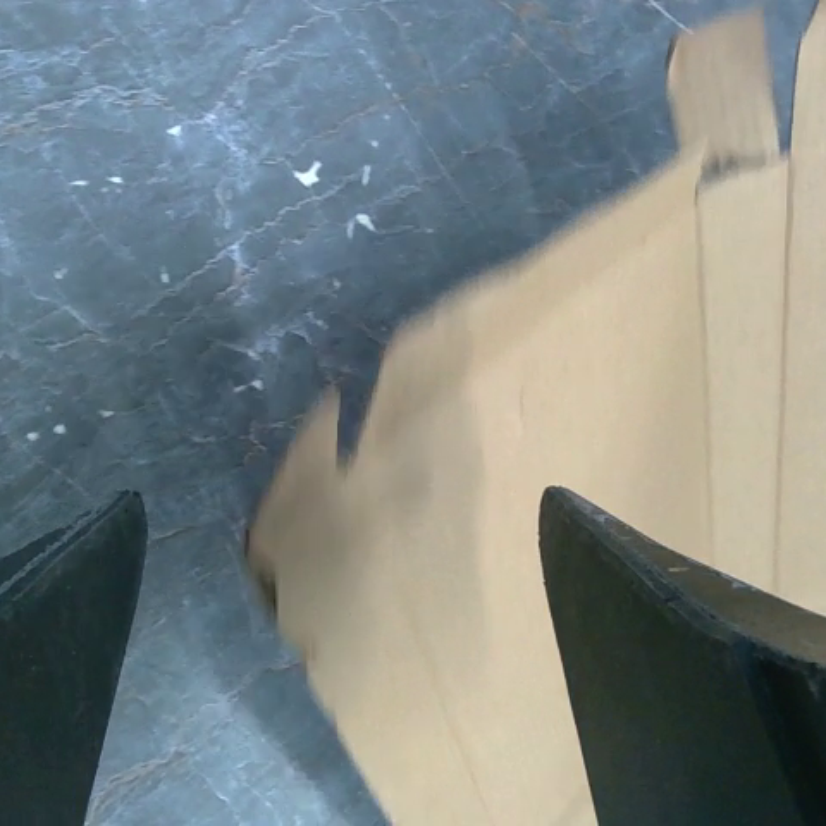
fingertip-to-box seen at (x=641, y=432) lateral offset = Right by 0.091 meters.
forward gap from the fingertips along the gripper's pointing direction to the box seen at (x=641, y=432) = 0.058 meters.
